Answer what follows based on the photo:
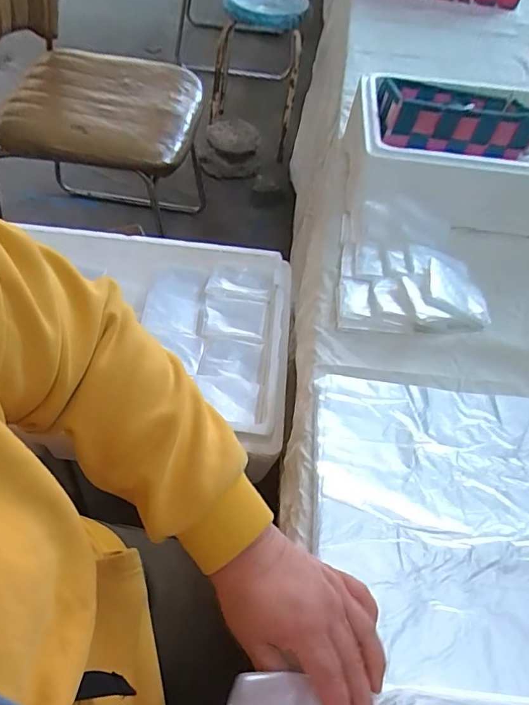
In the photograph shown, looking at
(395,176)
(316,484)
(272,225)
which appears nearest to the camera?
(316,484)

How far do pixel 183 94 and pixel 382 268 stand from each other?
2.820 ft

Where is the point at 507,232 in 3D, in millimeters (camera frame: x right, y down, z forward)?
(294, -135, 694)

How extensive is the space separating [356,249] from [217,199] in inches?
46.45

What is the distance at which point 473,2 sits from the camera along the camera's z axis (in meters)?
1.134

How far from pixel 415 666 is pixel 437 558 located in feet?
0.300

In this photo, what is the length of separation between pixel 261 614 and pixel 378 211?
52.4 centimetres

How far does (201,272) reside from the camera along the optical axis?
727 millimetres

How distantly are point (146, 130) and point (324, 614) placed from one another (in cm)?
109.6

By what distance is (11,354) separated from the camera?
255mm

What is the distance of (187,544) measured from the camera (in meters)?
0.342

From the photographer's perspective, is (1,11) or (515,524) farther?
(1,11)

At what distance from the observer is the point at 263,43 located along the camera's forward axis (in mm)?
2039

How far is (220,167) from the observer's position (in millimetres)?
1666

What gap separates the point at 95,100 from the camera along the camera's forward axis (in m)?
1.155

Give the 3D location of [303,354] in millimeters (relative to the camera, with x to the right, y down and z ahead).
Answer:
(37, 11, 567)

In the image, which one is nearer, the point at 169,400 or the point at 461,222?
the point at 169,400

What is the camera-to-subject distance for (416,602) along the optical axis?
38.4cm

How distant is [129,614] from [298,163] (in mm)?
1493

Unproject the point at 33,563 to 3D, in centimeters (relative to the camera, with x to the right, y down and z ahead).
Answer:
(-12.3, 11.2, 21.6)

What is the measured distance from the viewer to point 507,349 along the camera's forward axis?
22.62 inches

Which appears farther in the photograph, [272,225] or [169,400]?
[272,225]

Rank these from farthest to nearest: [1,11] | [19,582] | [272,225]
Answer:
[272,225], [1,11], [19,582]
